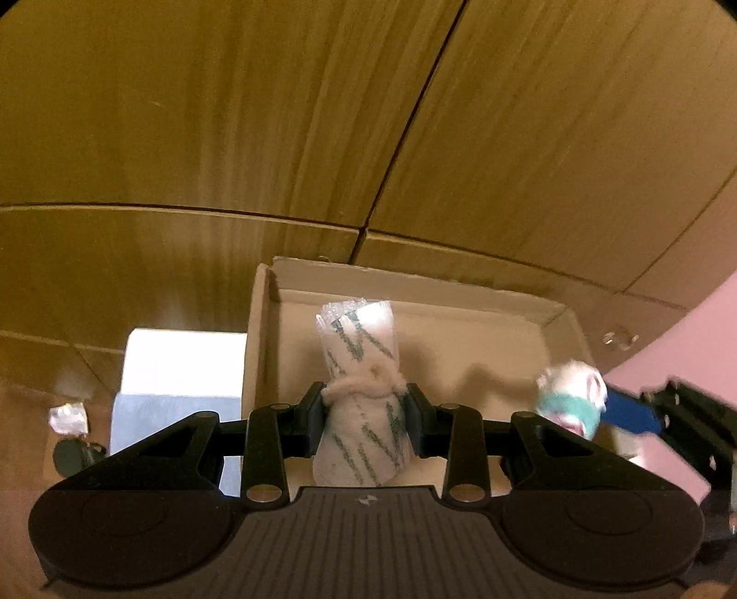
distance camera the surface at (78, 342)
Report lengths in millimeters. That's 292 millimeters.
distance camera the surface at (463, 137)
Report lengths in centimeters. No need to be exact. The depth is 17 centimeters.
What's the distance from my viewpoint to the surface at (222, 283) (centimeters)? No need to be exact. The surface at (222, 283) sits about 25 centimeters away.
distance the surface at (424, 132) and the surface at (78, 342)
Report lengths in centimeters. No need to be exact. Looks like 40 centimeters.
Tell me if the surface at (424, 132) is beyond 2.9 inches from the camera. yes
